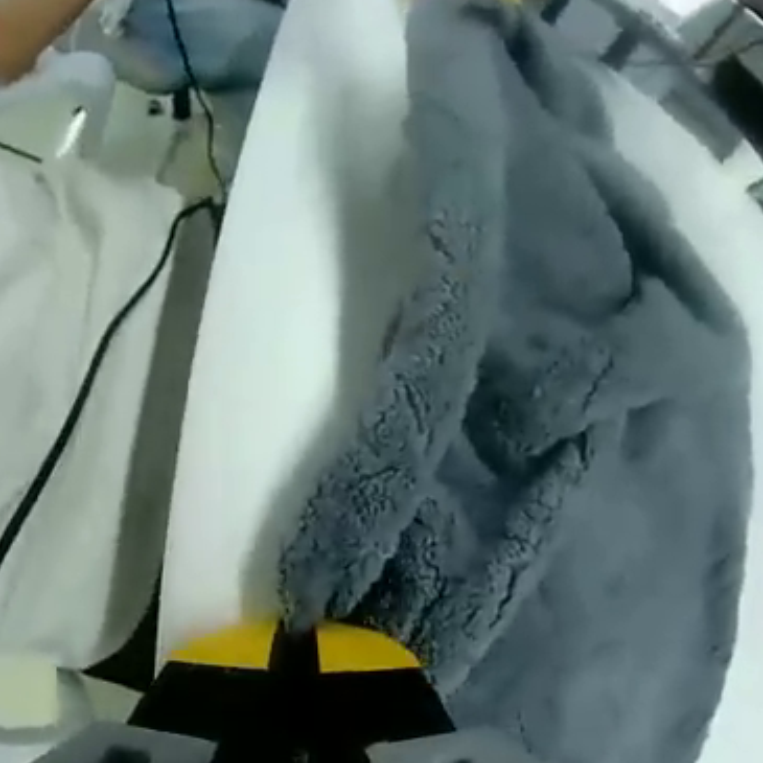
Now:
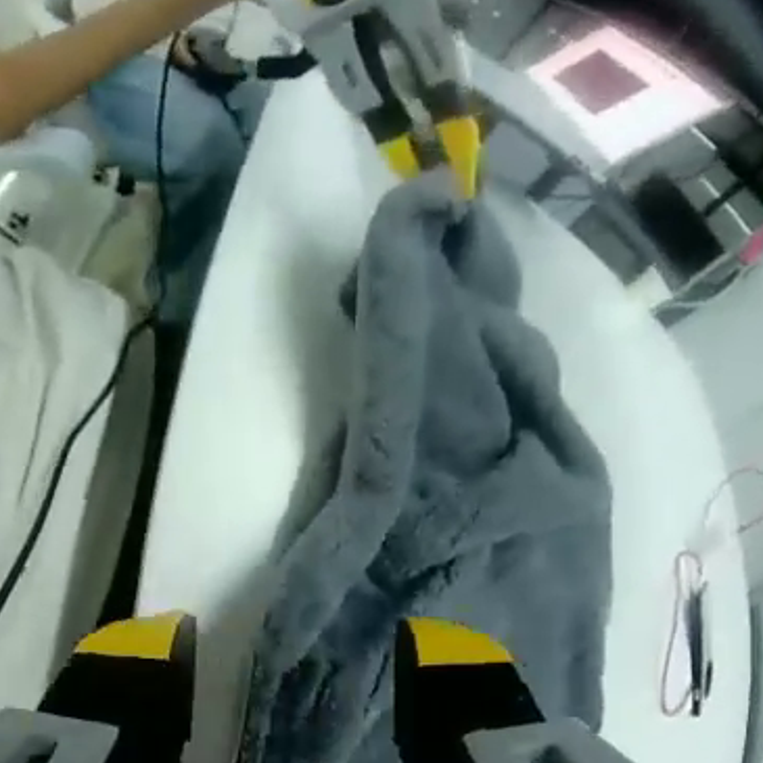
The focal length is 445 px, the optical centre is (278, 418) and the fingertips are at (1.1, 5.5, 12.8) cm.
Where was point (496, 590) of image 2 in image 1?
[633, 475]
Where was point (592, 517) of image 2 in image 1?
[735, 386]
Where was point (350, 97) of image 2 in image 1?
out of view
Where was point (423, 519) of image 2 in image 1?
[543, 376]
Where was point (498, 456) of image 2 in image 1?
[622, 302]
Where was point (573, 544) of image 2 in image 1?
[716, 419]
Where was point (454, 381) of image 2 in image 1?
[556, 214]
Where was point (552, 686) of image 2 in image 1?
[689, 599]
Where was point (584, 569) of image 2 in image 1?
[727, 453]
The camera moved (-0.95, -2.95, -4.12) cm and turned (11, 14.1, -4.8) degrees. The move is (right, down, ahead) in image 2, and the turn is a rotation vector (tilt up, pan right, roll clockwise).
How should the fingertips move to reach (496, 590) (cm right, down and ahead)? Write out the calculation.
Match in image 1: (633, 475)
Lens distortion: too large to triangulate
Depth ≈ 19.8 cm
Right of the camera ≈ 11.3 cm
Down from the camera ≈ 8.9 cm
Offset = (right, down, depth) - fingertips = (11.3, 8.9, 19.8) - (1.1, 5.5, 12.8) = (10.2, 3.4, 7.0) cm
Would the fingertips close on that exact spot? no
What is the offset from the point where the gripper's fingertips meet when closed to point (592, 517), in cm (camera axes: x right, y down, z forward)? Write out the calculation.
Match in image 1: (735, 386)
Lens distortion: too large to triangulate
Depth ≈ 21.6 cm
Right of the camera ≈ 19.1 cm
Down from the camera ≈ 6.0 cm
Offset = (right, down, depth) - fingertips = (19.1, 6.0, 21.6) - (1.1, 5.5, 12.8) = (18.0, 0.5, 8.8) cm
Would the fingertips close on that exact spot? no
